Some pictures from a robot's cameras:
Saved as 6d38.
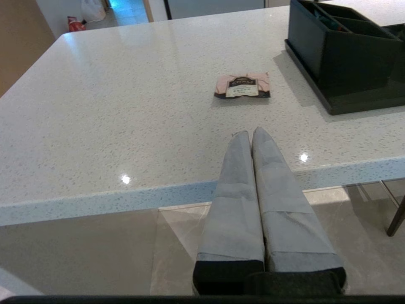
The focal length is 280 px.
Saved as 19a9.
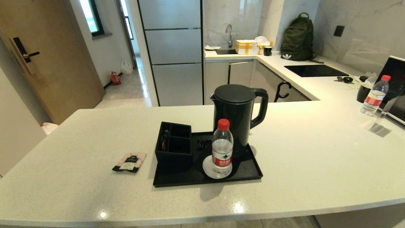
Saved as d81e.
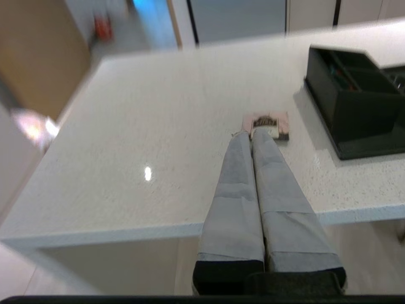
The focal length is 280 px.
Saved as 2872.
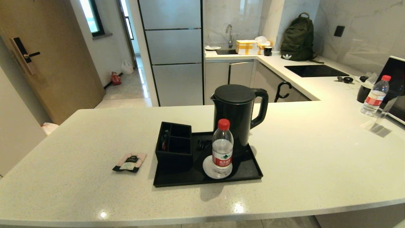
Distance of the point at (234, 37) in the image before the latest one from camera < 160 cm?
No
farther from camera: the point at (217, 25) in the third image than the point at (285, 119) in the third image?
Yes
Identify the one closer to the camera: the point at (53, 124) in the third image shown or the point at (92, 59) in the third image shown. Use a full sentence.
Between the point at (53, 124) in the third image shown and the point at (92, 59) in the third image shown, the one that comes first in depth is the point at (53, 124) in the third image shown.
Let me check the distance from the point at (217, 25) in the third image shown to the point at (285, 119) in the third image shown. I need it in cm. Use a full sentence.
A string stretched from the point at (217, 25) in the third image shown to the point at (285, 119) in the third image shown would measure 162.4 cm.
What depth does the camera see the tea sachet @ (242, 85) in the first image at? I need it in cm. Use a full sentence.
The tea sachet @ (242, 85) in the first image is at a depth of 44.4 cm.
